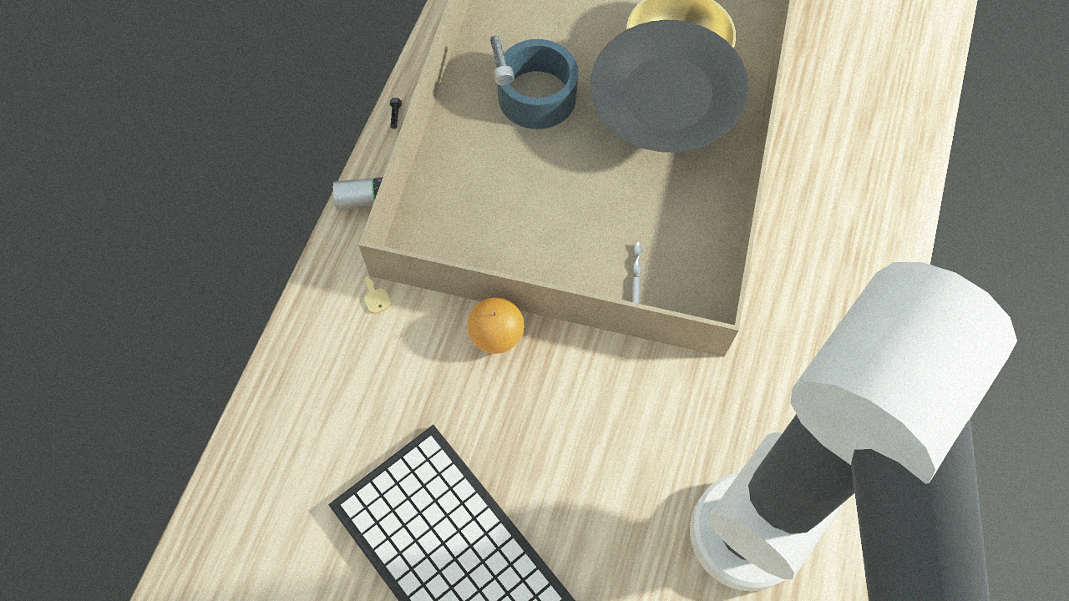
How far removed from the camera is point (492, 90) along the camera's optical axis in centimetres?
113.5

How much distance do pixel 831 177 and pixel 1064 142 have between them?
1.134 meters

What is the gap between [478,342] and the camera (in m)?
0.963

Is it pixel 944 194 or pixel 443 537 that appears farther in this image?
pixel 944 194

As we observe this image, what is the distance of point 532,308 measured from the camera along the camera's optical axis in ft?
3.295

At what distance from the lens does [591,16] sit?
1184mm

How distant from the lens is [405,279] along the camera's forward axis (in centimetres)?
101.7

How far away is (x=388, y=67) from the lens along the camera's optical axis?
78.20 inches

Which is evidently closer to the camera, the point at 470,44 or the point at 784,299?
the point at 784,299

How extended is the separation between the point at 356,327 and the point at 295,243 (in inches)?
33.82

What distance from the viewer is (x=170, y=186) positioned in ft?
6.102

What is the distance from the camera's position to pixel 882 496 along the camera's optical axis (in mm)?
503

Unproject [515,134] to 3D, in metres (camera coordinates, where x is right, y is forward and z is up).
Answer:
(-0.023, 1.109, 0.198)

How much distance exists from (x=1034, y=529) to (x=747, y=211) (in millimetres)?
967

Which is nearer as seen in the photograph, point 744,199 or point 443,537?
point 443,537

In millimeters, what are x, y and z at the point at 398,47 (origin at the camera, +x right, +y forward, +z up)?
(-294, 2008, 548)

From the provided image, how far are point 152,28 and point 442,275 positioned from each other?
1.394 meters
